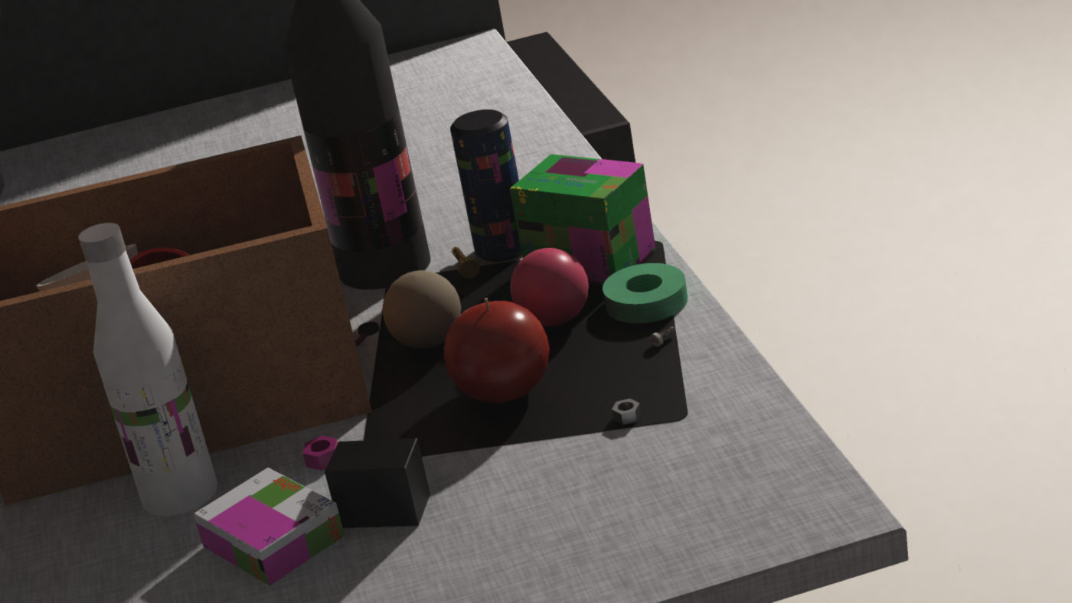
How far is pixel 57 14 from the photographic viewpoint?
207.9 centimetres

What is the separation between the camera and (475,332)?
1414 mm

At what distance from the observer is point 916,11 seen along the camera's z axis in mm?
4260

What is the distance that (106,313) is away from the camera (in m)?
1.319

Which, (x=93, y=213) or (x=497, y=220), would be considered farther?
(x=497, y=220)

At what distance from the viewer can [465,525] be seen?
1314mm

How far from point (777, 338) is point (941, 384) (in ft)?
1.036

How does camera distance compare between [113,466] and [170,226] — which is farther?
[170,226]

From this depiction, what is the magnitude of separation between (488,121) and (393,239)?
13.8cm

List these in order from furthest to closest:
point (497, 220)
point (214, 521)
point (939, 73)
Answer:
point (939, 73) > point (497, 220) > point (214, 521)

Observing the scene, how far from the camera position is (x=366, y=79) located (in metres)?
1.573

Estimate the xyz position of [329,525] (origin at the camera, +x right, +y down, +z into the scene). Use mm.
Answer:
(-150, 163, 1313)

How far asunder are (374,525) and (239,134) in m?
0.838

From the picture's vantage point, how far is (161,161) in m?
2.021

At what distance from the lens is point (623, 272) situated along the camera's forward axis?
5.160ft

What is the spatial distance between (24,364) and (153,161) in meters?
0.672

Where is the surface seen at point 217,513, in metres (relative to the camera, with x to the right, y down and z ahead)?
(-0.233, 0.156, 1.323)
